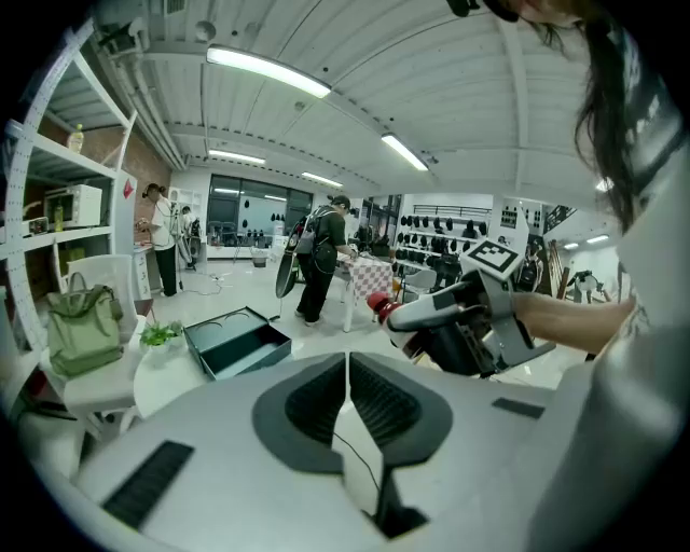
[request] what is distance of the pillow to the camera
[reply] I can't tell, because I don't see any pillow.
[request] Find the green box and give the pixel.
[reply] 235,342
